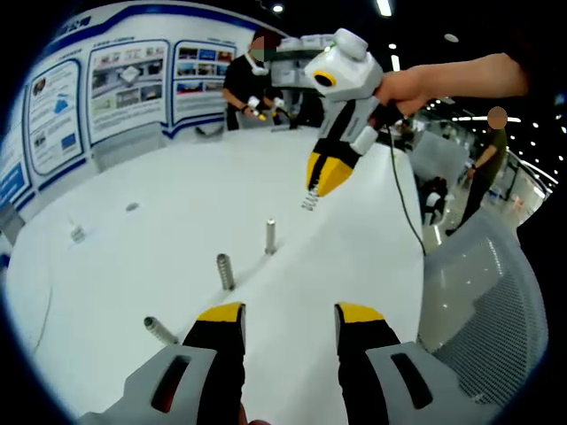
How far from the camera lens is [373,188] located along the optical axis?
0.531 meters

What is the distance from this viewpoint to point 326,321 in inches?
7.58

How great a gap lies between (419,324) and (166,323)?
34.0cm

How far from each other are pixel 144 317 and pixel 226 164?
535 mm

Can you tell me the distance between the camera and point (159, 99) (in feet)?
4.547

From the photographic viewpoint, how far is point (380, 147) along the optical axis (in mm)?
1220

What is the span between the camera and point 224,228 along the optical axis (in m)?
0.319

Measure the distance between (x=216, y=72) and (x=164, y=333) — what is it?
2.715 meters

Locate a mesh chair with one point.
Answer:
[497,292]

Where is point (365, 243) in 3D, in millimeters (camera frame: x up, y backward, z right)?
(-49, -313, 141)

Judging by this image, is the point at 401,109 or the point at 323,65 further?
the point at 401,109

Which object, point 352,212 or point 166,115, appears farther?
point 166,115

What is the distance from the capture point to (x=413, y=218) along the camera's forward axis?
1.316 ft

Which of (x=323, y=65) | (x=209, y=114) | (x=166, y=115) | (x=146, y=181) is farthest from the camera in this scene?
(x=209, y=114)

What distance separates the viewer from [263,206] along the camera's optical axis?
38.9 centimetres

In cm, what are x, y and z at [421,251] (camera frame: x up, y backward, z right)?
(-6.8, -30.1, 26.9)

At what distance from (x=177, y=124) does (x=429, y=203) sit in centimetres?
246.2

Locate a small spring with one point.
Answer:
(310,200)

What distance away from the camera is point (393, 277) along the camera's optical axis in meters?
0.249
